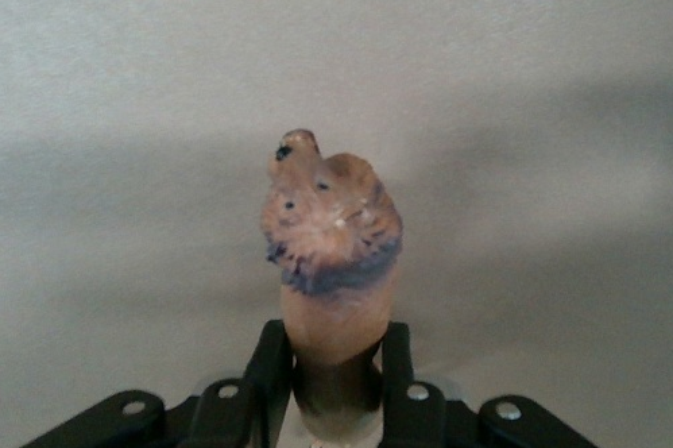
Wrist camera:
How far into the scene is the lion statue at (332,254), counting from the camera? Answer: 10.9 cm
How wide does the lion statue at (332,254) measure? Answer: 2.7 cm
